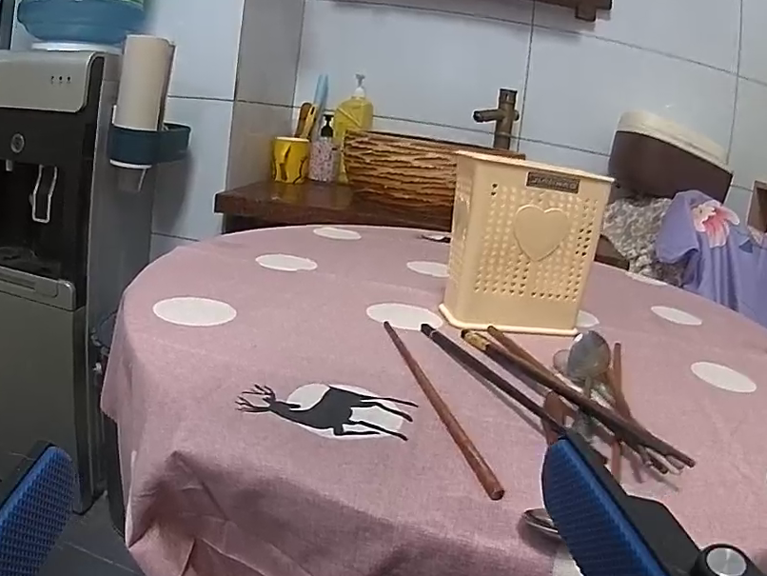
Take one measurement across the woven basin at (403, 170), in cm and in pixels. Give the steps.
Physical size ~ 13.7 cm
Edge pixels: (409, 209), (420, 137)
Apparent size = sqrt((420 - 409)**2 + (209 - 137)**2) = 73 px
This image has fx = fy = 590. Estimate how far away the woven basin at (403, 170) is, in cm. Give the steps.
Distance = focal length * physical size / apparent size = 590 * 13.7 / 73 = 110.7 cm
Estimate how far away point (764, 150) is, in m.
1.178
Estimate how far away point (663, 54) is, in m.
1.206
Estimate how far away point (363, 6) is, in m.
1.383
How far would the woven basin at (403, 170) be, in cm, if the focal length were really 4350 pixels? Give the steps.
Distance = focal length * physical size / apparent size = 4350 * 13.7 / 73 = 816.4 cm
